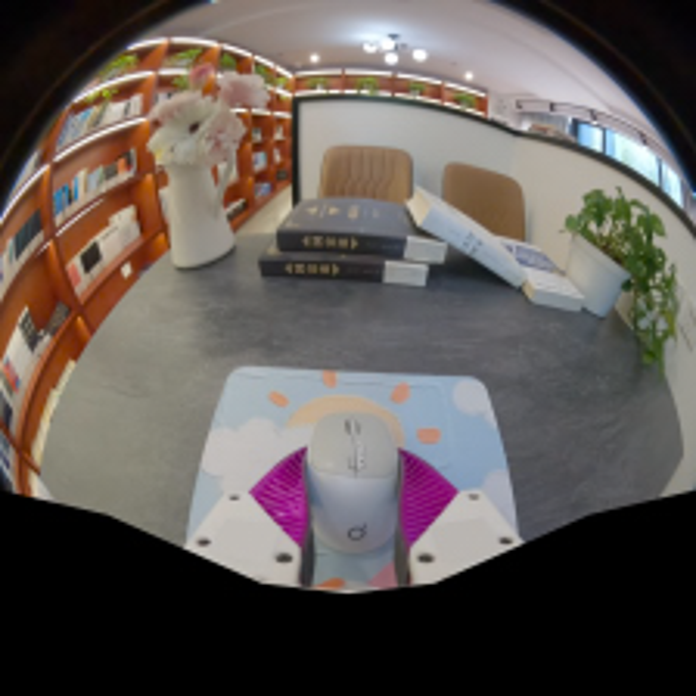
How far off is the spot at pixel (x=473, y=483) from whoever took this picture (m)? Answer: ~0.179 meters
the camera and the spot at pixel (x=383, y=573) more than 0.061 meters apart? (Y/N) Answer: Y
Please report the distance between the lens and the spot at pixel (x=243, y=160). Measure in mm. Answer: ~2299 millimeters
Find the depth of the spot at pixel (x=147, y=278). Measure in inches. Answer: ~15.4 inches
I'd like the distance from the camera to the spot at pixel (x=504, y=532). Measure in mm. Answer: ~64 millimeters
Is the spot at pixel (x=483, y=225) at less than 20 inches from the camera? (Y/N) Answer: N
